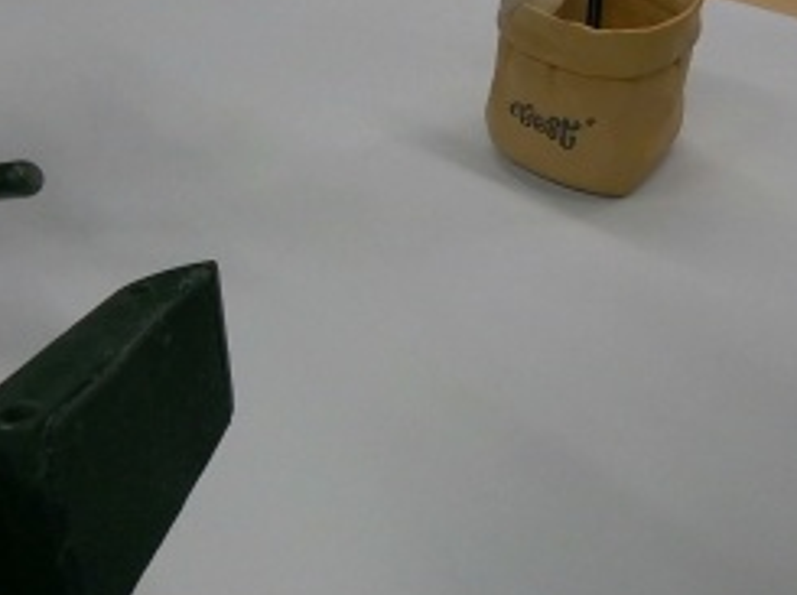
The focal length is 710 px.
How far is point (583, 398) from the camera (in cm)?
22.8
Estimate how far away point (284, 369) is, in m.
0.24
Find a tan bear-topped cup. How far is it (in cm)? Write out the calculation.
Location: (587, 89)
Endpoints: (499, 51), (681, 86)
Apparent size = sqrt((681 - 499)^2 + (86 - 51)^2) = 185 px
Real size ≈ 7.2 cm
Depth = focal length * real size / apparent size = 710 * 7.2 / 185 = 27.6 cm
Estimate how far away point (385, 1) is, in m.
0.45
